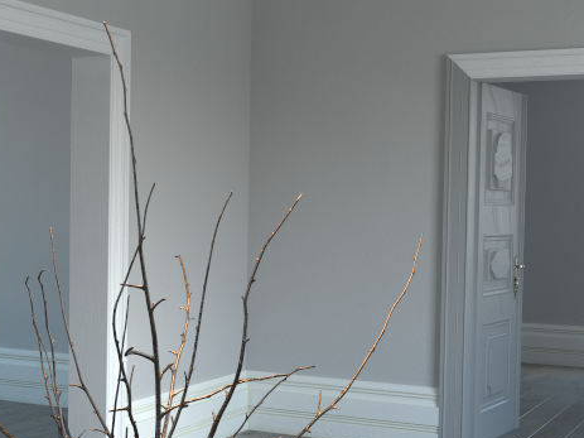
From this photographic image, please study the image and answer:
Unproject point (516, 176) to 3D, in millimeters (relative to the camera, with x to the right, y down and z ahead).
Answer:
(1362, -259, 6941)

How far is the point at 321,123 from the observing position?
660cm

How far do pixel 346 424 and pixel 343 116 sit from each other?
1.78 meters

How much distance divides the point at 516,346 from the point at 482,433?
2.41 feet

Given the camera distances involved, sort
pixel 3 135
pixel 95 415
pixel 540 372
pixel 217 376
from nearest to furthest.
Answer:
pixel 95 415 → pixel 217 376 → pixel 3 135 → pixel 540 372

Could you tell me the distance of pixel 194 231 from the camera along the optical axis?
20.3ft

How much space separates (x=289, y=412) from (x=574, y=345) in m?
4.13

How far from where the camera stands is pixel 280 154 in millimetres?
6704

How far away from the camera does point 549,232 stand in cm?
1008

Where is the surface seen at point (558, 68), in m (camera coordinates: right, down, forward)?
(1.39, -0.79, 6.03)

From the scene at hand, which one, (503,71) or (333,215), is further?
(333,215)

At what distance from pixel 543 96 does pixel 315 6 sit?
4.06 metres

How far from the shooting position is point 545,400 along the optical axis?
26.6 feet

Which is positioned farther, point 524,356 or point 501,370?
point 524,356

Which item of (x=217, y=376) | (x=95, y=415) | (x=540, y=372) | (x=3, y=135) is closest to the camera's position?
(x=95, y=415)

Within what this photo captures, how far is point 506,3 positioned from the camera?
20.2 feet

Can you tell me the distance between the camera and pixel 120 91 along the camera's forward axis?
5428 mm

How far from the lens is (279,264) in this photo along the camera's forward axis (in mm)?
6709

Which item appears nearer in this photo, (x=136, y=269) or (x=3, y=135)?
(x=136, y=269)

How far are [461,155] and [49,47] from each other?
2375 mm

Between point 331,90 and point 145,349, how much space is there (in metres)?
1.92

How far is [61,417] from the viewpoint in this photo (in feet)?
4.28

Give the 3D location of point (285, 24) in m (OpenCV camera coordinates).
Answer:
(-0.04, -1.15, 6.69)
